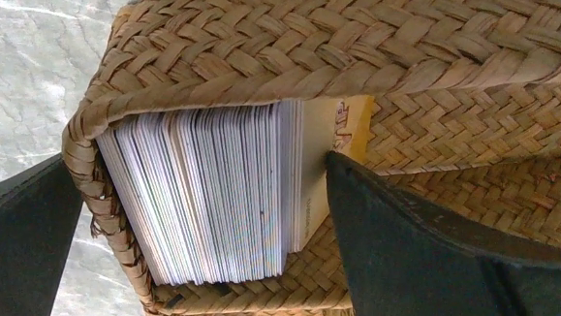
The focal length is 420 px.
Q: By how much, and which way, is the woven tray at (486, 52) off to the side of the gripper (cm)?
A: Right by 6.5cm
